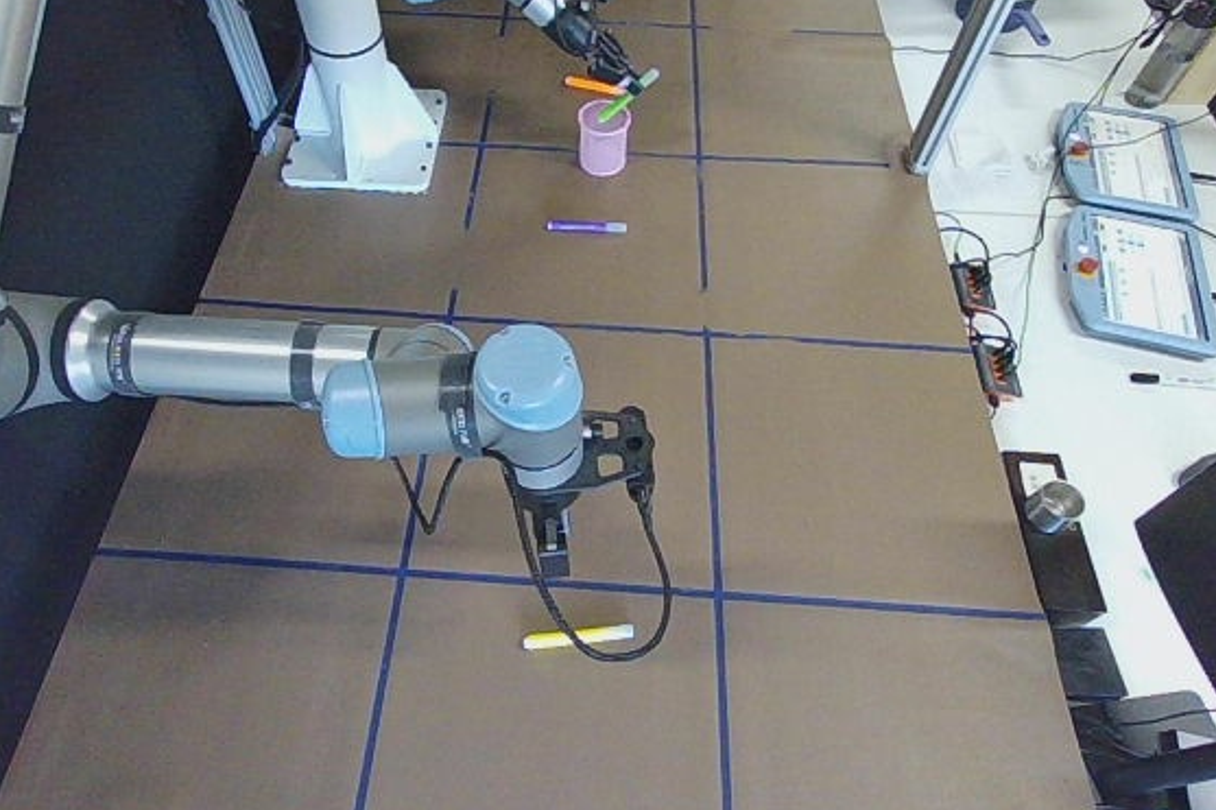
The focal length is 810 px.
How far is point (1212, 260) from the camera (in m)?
1.452
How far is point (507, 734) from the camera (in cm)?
91.5
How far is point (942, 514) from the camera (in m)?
1.071
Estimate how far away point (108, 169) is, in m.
1.144
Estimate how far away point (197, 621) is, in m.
0.987
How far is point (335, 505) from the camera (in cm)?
107.4
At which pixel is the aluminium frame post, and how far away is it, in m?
(968, 60), 1.244 m
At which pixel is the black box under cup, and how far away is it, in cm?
(1066, 573), 106.2 cm
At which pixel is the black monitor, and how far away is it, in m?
(1201, 538), 0.904 m
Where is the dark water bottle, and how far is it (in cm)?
(1173, 42), 165.1 cm
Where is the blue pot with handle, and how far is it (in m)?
(1022, 18), 1.767 m
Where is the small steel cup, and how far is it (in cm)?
(1057, 505), 109.5 cm
